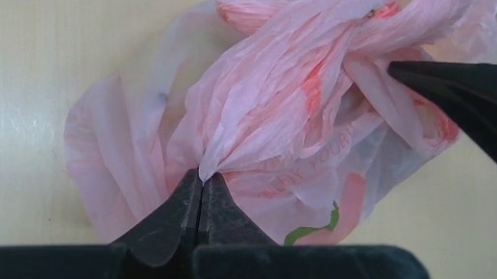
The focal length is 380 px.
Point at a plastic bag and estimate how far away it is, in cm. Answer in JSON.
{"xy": [267, 89], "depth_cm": 15.4}
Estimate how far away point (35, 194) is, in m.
0.242
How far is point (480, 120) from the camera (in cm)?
17.5
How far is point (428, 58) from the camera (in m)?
0.205
